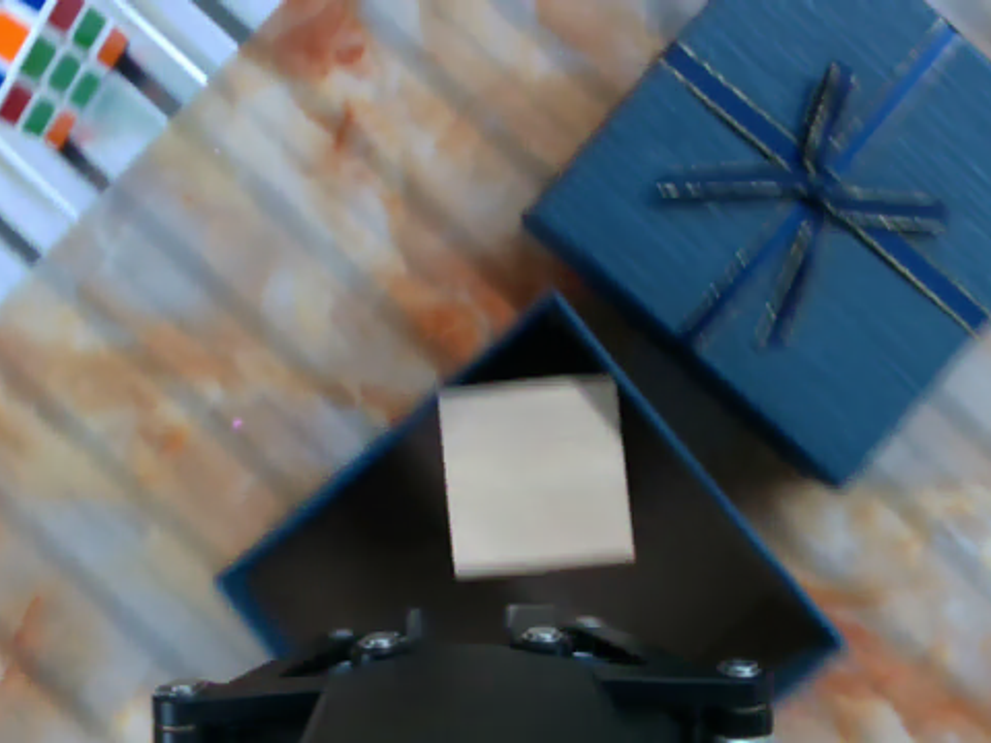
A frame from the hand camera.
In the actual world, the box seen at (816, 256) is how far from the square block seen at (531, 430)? About 12.2 centimeters, straight-line.
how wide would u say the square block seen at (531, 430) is Approximately 5.9 centimeters.
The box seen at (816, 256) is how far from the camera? 33.4 centimeters from the camera.
